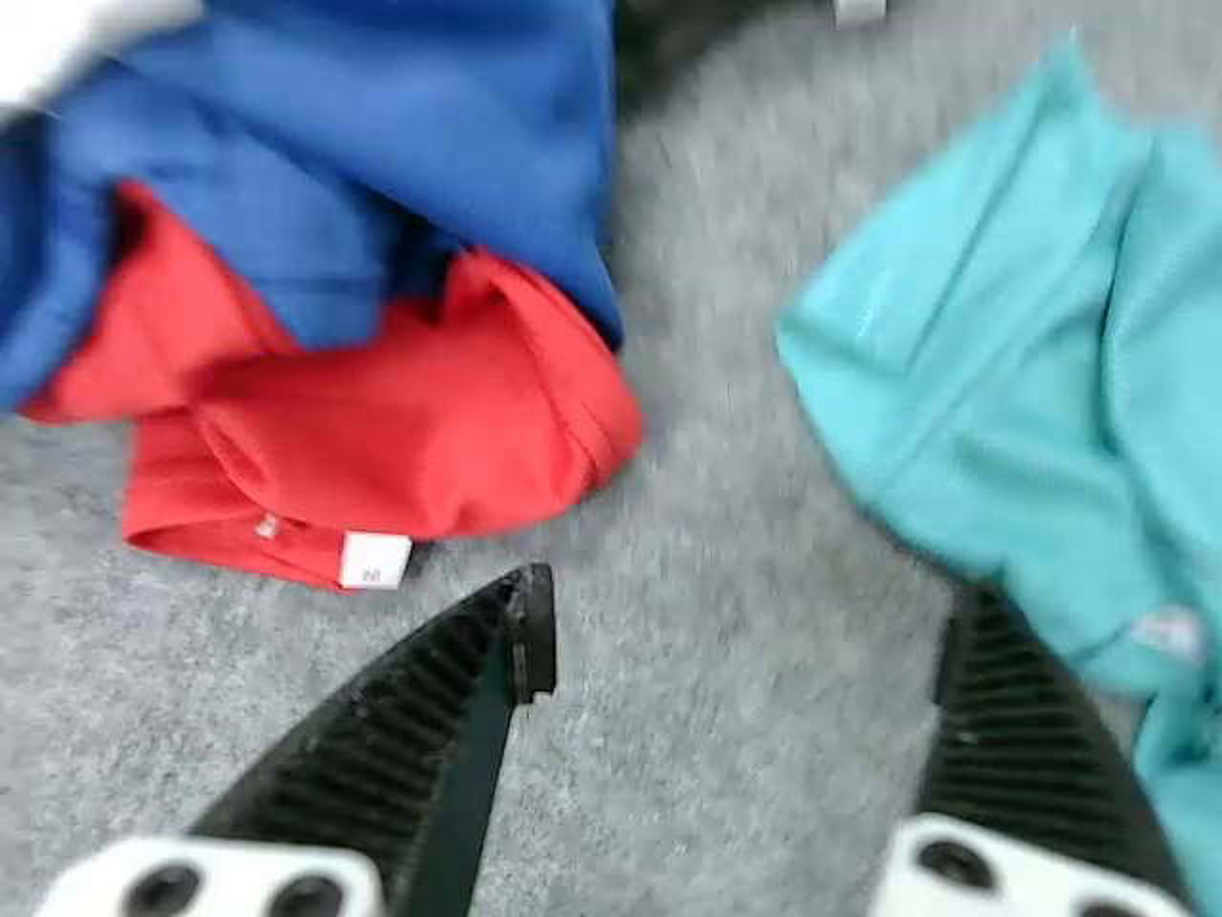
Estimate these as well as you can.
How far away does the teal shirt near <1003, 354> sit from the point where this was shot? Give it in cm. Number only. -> 24.2
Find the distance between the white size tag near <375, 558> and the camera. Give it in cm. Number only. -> 22.2
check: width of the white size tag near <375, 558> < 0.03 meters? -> yep
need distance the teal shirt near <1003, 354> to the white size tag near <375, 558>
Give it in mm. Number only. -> 179
